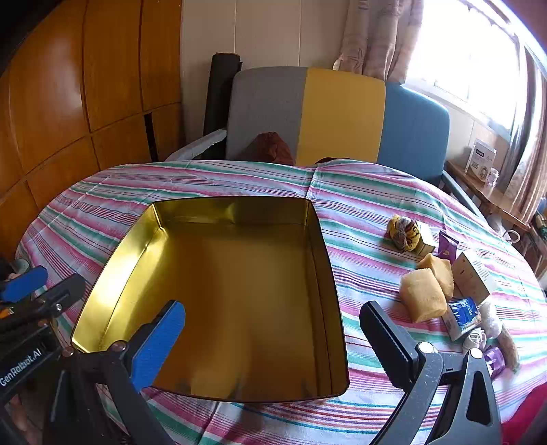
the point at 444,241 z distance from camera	0.308 m
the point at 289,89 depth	0.806 m
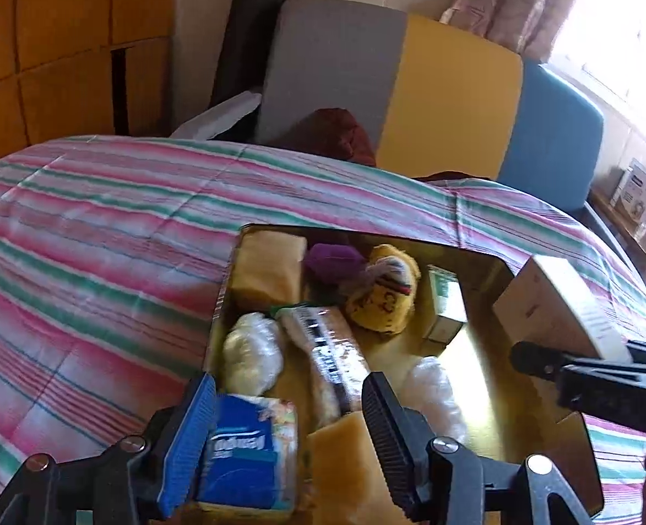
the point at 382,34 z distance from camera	0.821 m
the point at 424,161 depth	0.960 m
